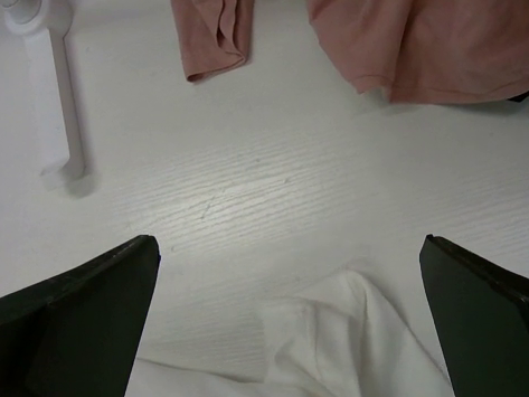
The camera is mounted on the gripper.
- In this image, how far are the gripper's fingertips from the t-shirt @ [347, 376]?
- About 0.187 m.
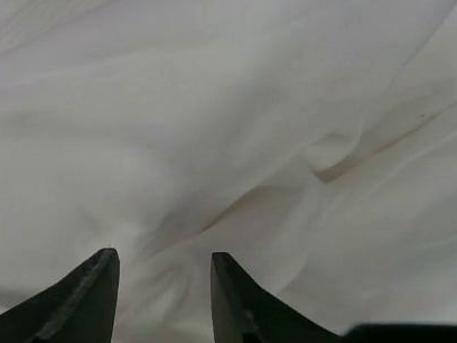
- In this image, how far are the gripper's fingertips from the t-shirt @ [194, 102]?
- About 0.060 m.
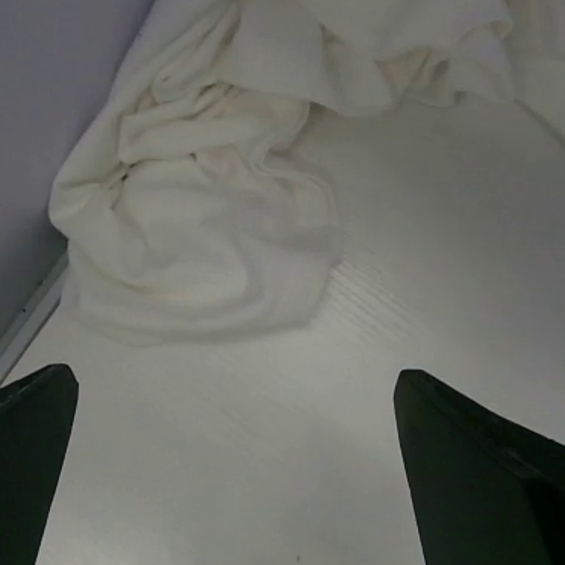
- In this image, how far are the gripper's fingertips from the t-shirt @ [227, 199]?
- About 0.215 m.
